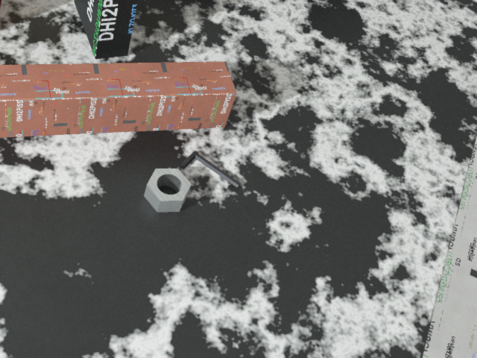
The z-distance from the camera to the hex key is sixty-eight centimetres.
The nut has a width of three centimetres.
From the viewpoint of this photo, the nut is sixty-five centimetres away.
